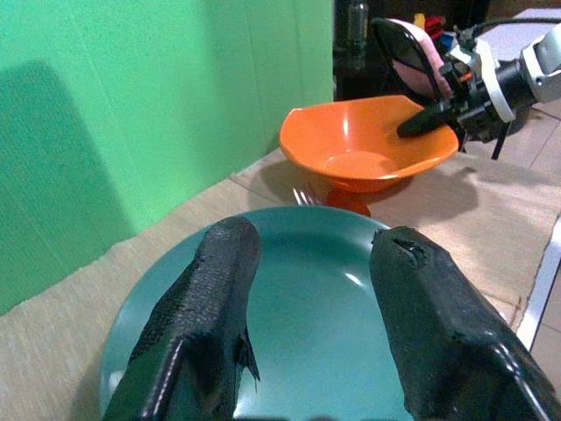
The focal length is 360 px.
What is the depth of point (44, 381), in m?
0.26
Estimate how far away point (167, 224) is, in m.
0.39
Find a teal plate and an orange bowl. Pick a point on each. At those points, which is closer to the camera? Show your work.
Teal plate: pixel (316, 329), depth: about 25.8 cm
Orange bowl: pixel (345, 140), depth: about 47.2 cm
Depths: 25.8 < 47.2
Closer to the camera: teal plate
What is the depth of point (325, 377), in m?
0.23
